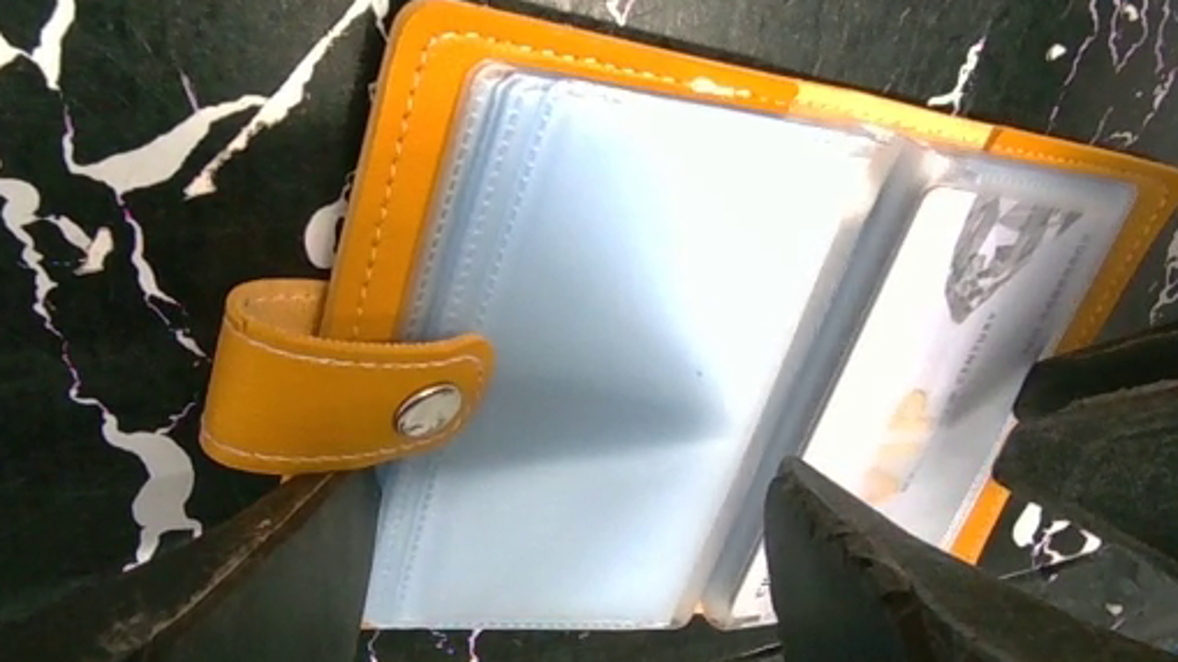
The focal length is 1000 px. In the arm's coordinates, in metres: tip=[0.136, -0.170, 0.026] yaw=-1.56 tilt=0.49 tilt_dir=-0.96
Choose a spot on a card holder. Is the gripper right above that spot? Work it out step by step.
Card holder: at (686, 253)
Going straight down, the gripper lands at: (545, 444)
Offset right in the picture ≈ 0.023 m
Offset up in the picture ≈ 0.028 m
Picture right, in the arm's axes = (cos(yaw), sin(yaw)) = (cos(-1.56), sin(-1.56)) = (0.011, -1.000)
Picture up, in the arm's axes = (-sin(yaw), cos(yaw)) = (1.000, 0.011)
Move = offset right × picture right + offset up × picture up = 0.023 × (0.011, -1.000) + 0.028 × (1.000, 0.011) = (0.028, -0.023) m
Target = tip + move = (0.136, -0.170) + (0.028, -0.023) = (0.164, -0.193) m
Distance to move = √(0.028² + (-0.023)²) = 0.036 m
Lined up (within 0.02 m)? 0.036 ≥ 0.02, so no
